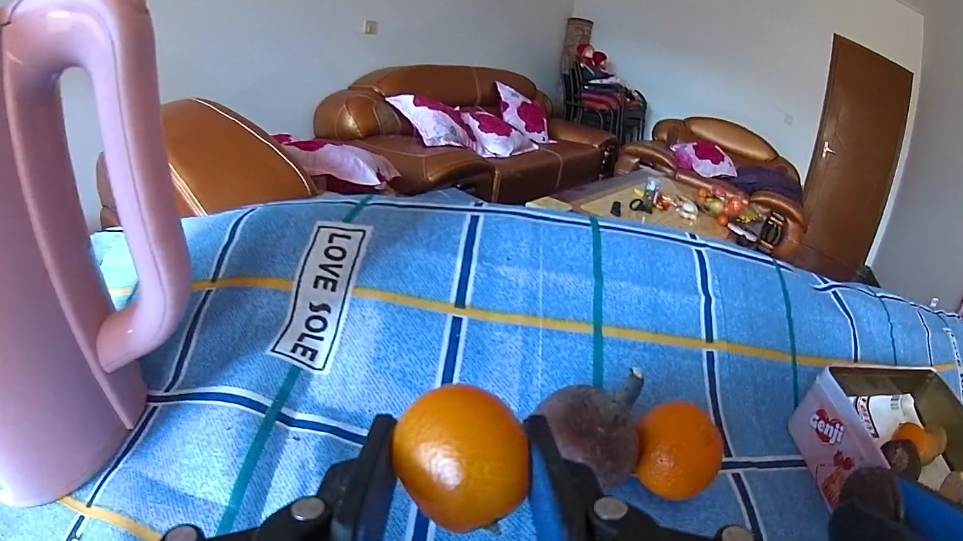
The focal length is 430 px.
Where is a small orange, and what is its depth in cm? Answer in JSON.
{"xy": [461, 452], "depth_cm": 9.5}
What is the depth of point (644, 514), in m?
0.073
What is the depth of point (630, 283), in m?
0.246
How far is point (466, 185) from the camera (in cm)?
189.8
